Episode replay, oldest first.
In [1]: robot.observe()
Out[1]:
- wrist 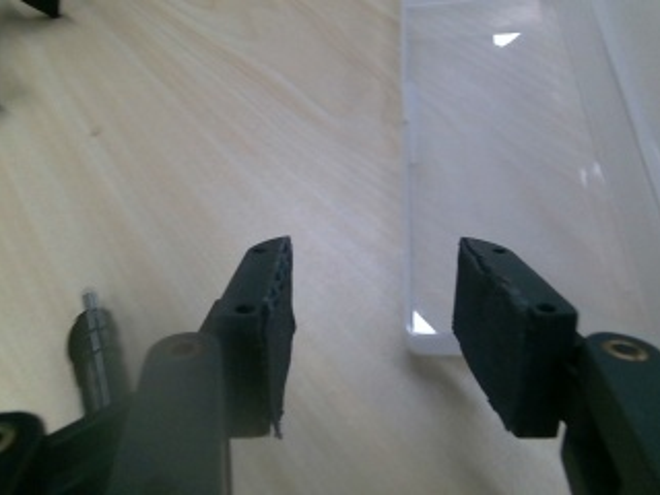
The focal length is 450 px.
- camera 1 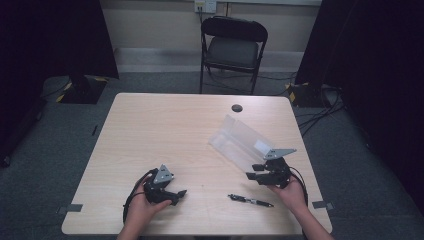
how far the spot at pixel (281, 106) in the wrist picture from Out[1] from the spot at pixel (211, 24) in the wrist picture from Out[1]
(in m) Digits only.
0.08
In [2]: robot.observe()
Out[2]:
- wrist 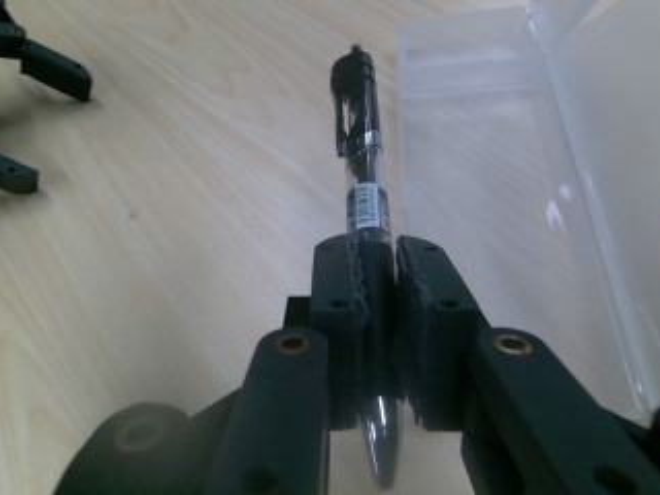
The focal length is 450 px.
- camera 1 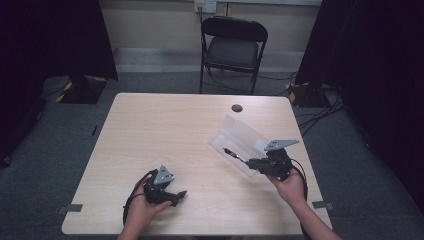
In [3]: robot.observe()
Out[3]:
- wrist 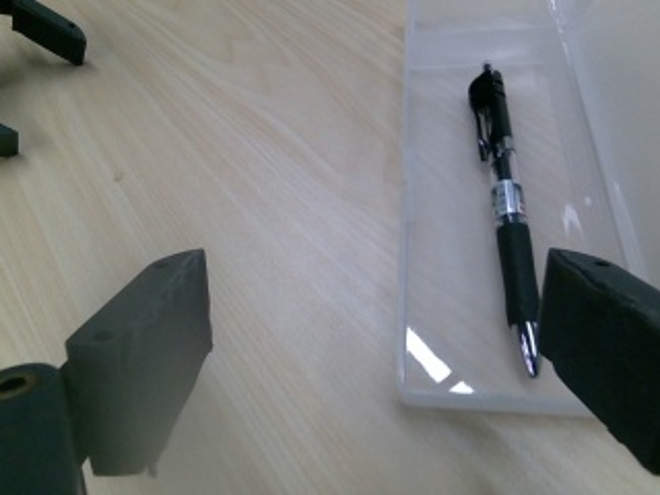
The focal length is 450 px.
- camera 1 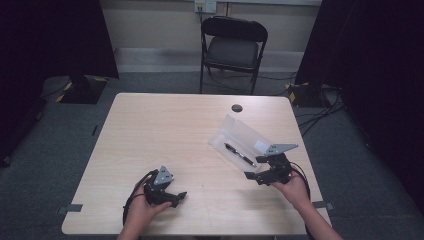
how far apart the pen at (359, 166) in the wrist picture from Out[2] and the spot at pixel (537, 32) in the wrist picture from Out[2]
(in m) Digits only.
0.20
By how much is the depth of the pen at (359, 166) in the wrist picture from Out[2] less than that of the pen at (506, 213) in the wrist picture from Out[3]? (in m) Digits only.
0.04
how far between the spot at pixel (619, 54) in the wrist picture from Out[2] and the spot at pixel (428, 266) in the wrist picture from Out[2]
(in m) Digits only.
0.23
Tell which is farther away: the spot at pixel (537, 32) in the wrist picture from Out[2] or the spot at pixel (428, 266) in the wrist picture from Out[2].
spot at pixel (537, 32) in the wrist picture from Out[2]
